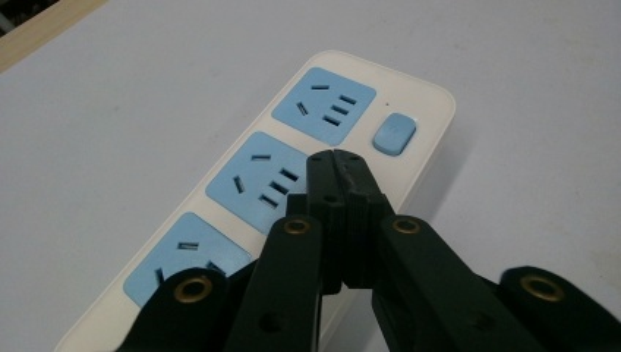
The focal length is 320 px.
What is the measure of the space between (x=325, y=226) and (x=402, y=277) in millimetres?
23

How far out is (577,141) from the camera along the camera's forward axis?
13.9cm

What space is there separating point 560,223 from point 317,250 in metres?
0.112

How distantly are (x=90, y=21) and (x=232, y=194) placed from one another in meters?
0.225

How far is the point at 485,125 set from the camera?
0.148m

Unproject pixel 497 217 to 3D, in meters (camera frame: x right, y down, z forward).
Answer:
(0.076, 0.017, 0.127)

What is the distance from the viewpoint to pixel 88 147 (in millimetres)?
180

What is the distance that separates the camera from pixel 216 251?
0.358 ft

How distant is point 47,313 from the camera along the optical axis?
5.35 inches

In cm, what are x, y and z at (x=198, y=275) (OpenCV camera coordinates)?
(-2.2, 2.0, 6.3)

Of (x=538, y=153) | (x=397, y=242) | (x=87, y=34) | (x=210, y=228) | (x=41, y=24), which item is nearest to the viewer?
(x=397, y=242)

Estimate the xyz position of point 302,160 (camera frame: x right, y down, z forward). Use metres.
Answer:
(-0.003, -0.006, 0.123)

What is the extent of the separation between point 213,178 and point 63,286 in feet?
0.292

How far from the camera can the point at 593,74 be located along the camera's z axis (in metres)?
0.155

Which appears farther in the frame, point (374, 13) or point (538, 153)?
point (374, 13)

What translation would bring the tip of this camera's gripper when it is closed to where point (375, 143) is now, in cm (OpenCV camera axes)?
(1.5, -1.9, 0.9)

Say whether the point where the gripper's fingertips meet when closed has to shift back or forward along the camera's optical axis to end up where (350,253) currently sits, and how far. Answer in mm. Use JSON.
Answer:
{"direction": "back", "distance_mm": 32}

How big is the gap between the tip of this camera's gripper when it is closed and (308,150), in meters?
0.024

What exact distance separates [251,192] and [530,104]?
0.452 feet

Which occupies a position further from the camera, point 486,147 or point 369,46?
point 369,46

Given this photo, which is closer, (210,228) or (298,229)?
(298,229)

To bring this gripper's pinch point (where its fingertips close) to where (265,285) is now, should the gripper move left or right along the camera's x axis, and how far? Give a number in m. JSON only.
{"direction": "left", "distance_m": 0.018}

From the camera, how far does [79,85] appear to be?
207 mm

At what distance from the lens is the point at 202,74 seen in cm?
19.7

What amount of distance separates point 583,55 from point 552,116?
47 mm

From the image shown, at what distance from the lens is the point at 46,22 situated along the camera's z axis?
287 mm

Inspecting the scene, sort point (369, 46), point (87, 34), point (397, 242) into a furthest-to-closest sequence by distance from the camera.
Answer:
point (87, 34), point (369, 46), point (397, 242)
